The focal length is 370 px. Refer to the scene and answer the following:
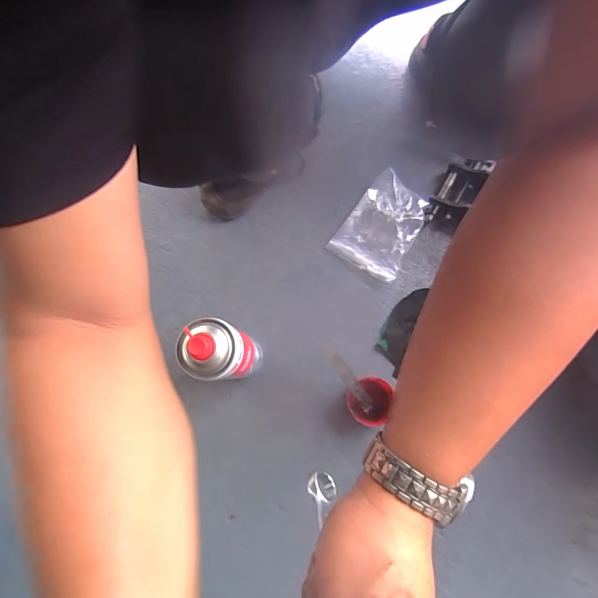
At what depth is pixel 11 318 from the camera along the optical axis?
0.215 metres

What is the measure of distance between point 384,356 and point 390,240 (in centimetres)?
18.6

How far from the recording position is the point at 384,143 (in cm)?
64.5

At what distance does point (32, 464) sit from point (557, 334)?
0.953 ft

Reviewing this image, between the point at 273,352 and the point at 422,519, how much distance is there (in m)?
0.390

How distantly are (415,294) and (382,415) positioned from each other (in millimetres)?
188

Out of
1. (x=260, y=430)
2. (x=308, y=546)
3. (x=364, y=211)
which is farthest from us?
(x=364, y=211)

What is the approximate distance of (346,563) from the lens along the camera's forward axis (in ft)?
0.660

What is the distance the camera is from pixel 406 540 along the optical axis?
0.205 meters

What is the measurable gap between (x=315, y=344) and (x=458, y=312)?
14.91 inches

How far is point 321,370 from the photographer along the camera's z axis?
0.576m

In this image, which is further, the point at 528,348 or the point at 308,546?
the point at 308,546

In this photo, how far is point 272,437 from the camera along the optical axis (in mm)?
546

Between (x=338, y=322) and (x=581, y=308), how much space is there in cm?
40.7

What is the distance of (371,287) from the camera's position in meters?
0.594

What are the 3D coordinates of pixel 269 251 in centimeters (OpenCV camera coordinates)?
(-4.7, -7.8, 60.9)

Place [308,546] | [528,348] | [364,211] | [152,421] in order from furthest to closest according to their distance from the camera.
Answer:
[364,211] > [308,546] > [152,421] > [528,348]

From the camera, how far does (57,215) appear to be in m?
0.185

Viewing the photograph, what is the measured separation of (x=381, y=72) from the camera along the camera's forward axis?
2.211 ft

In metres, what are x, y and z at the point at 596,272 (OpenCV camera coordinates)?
(0.152, -0.014, 0.191)

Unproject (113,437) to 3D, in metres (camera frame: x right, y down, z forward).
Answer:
(-0.107, 0.080, 0.216)

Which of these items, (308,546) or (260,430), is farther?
(260,430)
